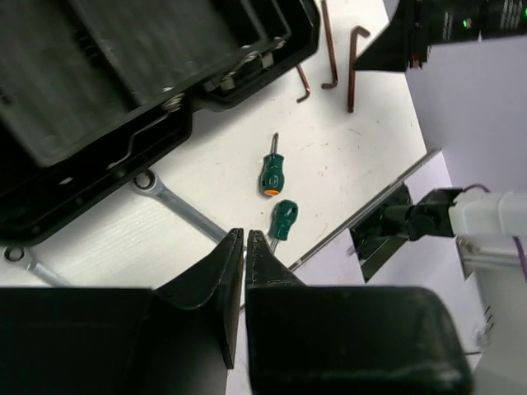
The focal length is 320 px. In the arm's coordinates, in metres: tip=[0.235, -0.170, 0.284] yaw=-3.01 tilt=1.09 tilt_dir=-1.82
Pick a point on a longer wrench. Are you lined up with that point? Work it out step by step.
Longer wrench: at (146, 184)
Where the gripper would land, going straight down: (116, 231)
Offset right in the image ~ 0.031 m
Offset up in the image ~ 0.055 m
Image right, in the arm's axes = (cos(yaw), sin(yaw)) = (cos(-3.01), sin(-3.01)) = (-0.991, -0.131)
Image up, in the arm's axes = (-sin(yaw), cos(yaw)) = (0.131, -0.991)
Move = offset right * image right + offset up * image up = 0.031 * (-0.991, -0.131) + 0.055 * (0.131, -0.991) = (-0.024, -0.059) m
Goal = tip + move = (0.235, -0.170) + (-0.024, -0.059) = (0.211, -0.229) m
Distance to move = sqrt((-0.024)**2 + (-0.059)**2) = 0.064 m
Lined up (within 0.02 m)? 0.064 >= 0.02, so no
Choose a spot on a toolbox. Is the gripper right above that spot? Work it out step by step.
Toolbox: at (104, 80)
Where the gripper would land, going straight down: (116, 231)
Offset right in the image ~ -0.053 m
Offset up in the image ~ 0.087 m
Image right, in the arm's axes = (cos(yaw), sin(yaw)) = (cos(-3.01), sin(-3.01)) = (-0.991, -0.131)
Image up, in the arm's axes = (-sin(yaw), cos(yaw)) = (0.131, -0.991)
Move = offset right * image right + offset up * image up = -0.053 * (-0.991, -0.131) + 0.087 * (0.131, -0.991) = (0.064, -0.079) m
Goal = tip + move = (0.235, -0.170) + (0.064, -0.079) = (0.299, -0.249) m
Distance to move = sqrt(0.064**2 + (-0.079)**2) = 0.102 m
Lined up (within 0.02 m)? 0.102 >= 0.02, so no
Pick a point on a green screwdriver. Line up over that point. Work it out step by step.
Green screwdriver: at (272, 178)
Where the gripper would land, going straight down: (116, 231)
Offset right in the image ~ 0.199 m
Offset up in the image ~ 0.074 m
Image right, in the arm's axes = (cos(yaw), sin(yaw)) = (cos(-3.01), sin(-3.01)) = (-0.991, -0.131)
Image up, in the arm's axes = (-sin(yaw), cos(yaw)) = (0.131, -0.991)
Move = offset right * image right + offset up * image up = 0.199 * (-0.991, -0.131) + 0.074 * (0.131, -0.991) = (-0.188, -0.099) m
Goal = tip + move = (0.235, -0.170) + (-0.188, -0.099) = (0.047, -0.269) m
Distance to move = sqrt((-0.188)**2 + (-0.099)**2) = 0.212 m
Lined up before moving (within 0.02 m)? 0.212 >= 0.02, so no
